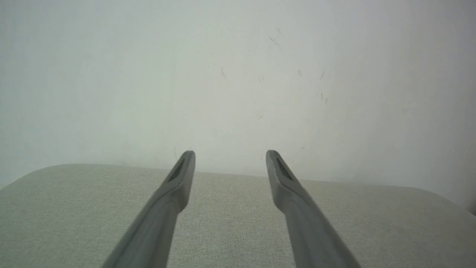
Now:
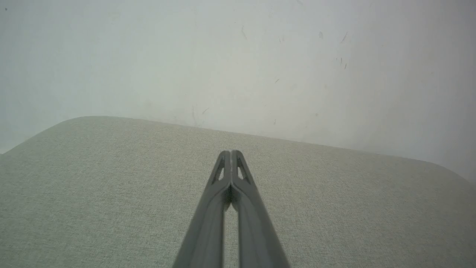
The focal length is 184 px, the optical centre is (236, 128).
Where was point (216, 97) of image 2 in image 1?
[198, 136]
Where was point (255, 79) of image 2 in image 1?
[237, 116]
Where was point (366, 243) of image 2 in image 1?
out of view
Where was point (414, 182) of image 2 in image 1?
[408, 222]
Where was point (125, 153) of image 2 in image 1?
[90, 216]
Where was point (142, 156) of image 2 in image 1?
[110, 220]
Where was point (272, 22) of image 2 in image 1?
[251, 63]
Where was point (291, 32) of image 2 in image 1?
[271, 71]
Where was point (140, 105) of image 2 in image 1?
[116, 148]
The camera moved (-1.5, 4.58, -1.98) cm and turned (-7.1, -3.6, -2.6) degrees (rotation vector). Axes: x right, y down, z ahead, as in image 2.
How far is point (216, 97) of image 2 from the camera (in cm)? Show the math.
Match in image 1: (198, 136)
Lens distortion: small
With the camera's turn undone = (198, 136) rotated by (7.1, 3.6, 2.6) degrees = (210, 112)
Parallax in y = 112 − 97 = 15 px
Pixels from centre = 112 − 128 = -16 px
Depth = (focal length × move down − pixels from centre × move ahead) ÷ parallax = (184 × 4.58 − (-16) × (-1.98)) ÷ 15 = (842.72 − 31.68) ÷ 15 = 811.04 ÷ 15 = 54.1 cm
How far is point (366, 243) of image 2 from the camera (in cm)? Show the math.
Match in image 1: out of view, so can't triangulate
Depth by eye ≈ 21.6 cm
